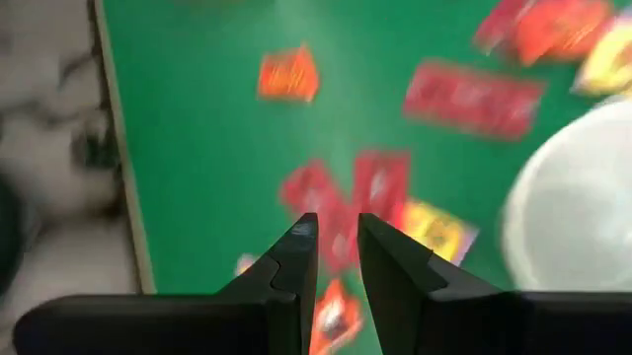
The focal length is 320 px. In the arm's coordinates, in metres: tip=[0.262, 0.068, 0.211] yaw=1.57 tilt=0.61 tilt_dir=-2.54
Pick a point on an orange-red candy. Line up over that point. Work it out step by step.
Orange-red candy: at (560, 26)
Where the gripper would land: (408, 225)
Error right in the picture ≈ 0.134 m
Error up in the picture ≈ 0.173 m
Picture right, in the arm's axes = (cos(yaw), sin(yaw)) = (cos(1.57), sin(1.57)) = (0.001, 1.000)
Picture up, in the arm's axes = (-sin(yaw), cos(yaw)) = (-1.000, 0.001)
Move = error right × picture right + error up × picture up = 0.134 × (0.001, 1.000) + 0.173 × (-1.000, 0.001) = (-0.173, 0.134) m
Goal = tip + move = (0.262, 0.068) + (-0.173, 0.134) = (0.089, 0.202) m
Distance to move = √((-0.173)² + 0.134²) = 0.219 m
Lined up before the move (within 0.02 m)? 0.219 ≥ 0.02, so no
